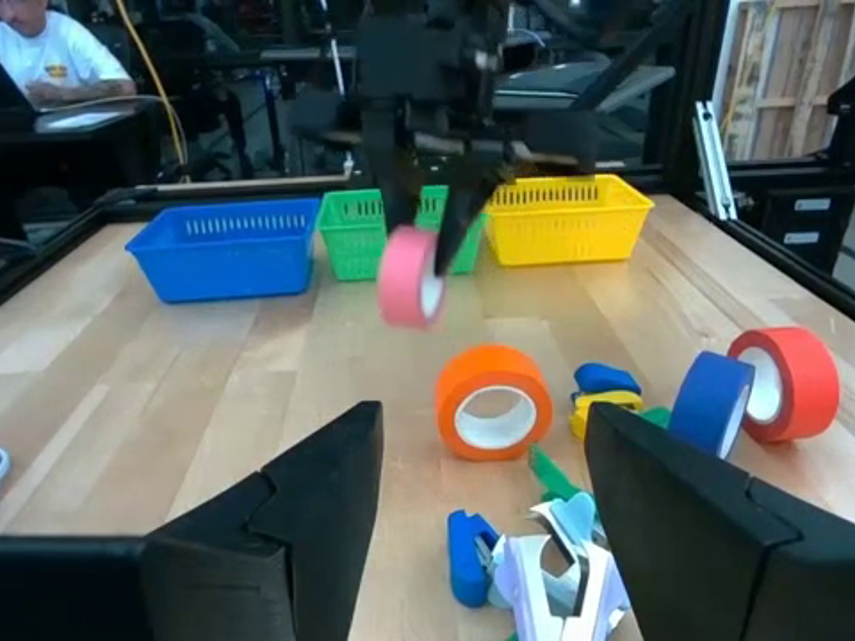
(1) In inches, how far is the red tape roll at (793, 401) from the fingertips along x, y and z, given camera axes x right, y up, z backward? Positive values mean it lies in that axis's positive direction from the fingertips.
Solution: [6.9, -0.8, -7.2]
